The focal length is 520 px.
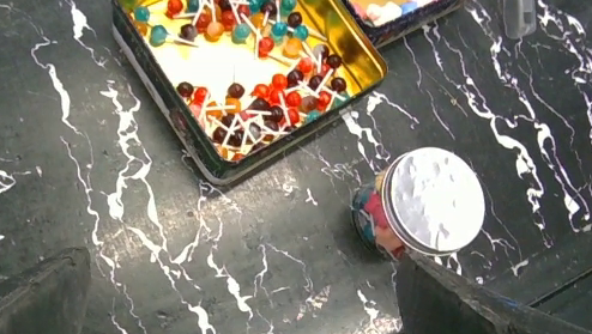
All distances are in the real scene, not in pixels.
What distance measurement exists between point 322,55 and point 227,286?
0.727 feet

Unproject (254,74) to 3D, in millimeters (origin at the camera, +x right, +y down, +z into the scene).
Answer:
(-37, -81, 459)

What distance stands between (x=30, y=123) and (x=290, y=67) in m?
0.224

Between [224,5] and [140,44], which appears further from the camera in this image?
[224,5]

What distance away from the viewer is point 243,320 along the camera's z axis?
1.292 ft

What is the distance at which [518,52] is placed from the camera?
22.38 inches

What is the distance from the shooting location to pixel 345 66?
0.483 m

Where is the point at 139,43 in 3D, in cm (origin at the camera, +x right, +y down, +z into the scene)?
(-11.9, -9.3, 38.9)

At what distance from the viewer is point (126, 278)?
376mm

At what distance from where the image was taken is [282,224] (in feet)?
1.405

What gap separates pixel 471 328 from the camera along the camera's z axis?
0.334 ft

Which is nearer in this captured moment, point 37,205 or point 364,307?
point 37,205

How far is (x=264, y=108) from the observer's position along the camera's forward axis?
43.8 centimetres

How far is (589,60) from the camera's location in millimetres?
596

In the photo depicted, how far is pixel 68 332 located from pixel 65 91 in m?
0.325

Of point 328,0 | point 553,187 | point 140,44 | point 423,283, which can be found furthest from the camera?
point 553,187

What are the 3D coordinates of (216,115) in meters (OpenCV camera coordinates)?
(-0.066, -0.042, 0.425)

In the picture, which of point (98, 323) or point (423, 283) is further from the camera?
point (98, 323)

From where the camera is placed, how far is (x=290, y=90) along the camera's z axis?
0.457m

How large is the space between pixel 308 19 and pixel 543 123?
0.262 meters

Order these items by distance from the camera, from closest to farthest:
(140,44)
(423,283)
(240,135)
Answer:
(423,283) → (140,44) → (240,135)

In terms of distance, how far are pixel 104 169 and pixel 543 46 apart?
471 millimetres

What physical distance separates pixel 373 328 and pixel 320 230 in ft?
0.298
